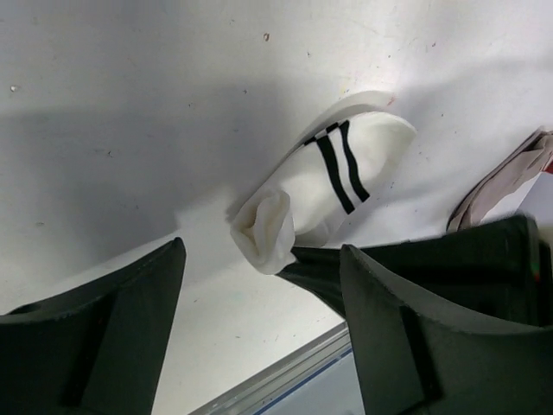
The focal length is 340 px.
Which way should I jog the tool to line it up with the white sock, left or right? right
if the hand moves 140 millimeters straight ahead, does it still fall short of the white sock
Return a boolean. false
